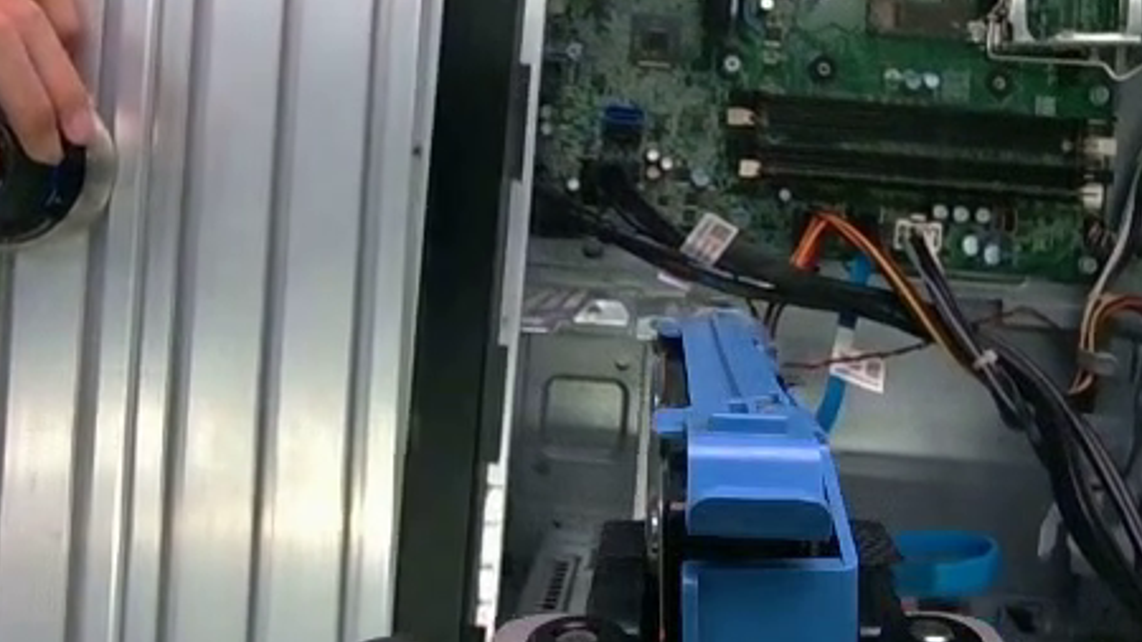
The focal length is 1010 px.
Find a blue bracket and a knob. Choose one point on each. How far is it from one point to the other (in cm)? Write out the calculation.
Blue bracket: at (770, 607), depth ≈ 12.0 cm
Knob: at (31, 201), depth ≈ 40.4 cm
Offset across the image ≈ 27.4 cm
Depth offset = 40.4 - 12.0 = 28.4 cm
Distance = √(offset across the image² + depth offset²) = √(27.4² + 28.4²) = 39.5 cm
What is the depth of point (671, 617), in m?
0.127
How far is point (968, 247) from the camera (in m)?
0.414
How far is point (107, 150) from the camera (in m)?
0.434
